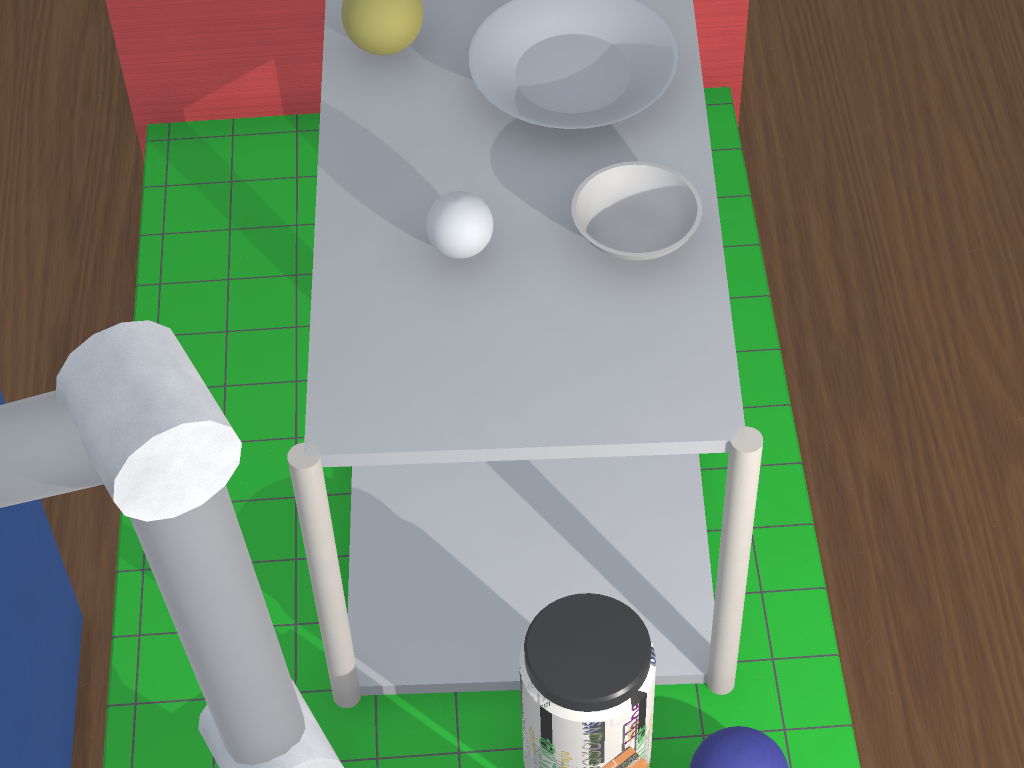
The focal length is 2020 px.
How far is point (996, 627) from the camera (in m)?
2.393
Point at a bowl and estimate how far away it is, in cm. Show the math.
Position in the image: (636, 210)
Edge pixels: (572, 205), (700, 216)
Span in the image = sqrt((700 - 572)**2 + (216 - 205)**2) = 128 px
Physical span ~ 8.2 cm
Distance from the camera = focal length * physical span / span in the image = 2020 * 8.2 / 128 = 129.4 cm
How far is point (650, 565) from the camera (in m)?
1.467
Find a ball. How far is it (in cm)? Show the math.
Position in the image: (459, 224)
Edge pixels: (459, 191), (459, 258)
Span in the image = 258 - 191 = 67 px
Physical span ~ 4.2 cm
Distance from the camera = focal length * physical span / span in the image = 2020 * 4.2 / 67 = 126.6 cm
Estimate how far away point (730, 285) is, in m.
1.649
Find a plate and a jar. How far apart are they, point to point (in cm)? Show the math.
Plate: at (573, 60), depth ~ 139.9 cm
Jar: at (586, 683), depth ~ 125.1 cm
Difference across the image ~ 41.0 cm
Depth difference = 139.9 - 125.1 = 14.8 cm
Total distance = sqrt(difference across the image**2 + depth difference**2) = sqrt(41.0**2 + 14.8**2) = 43.6 cm
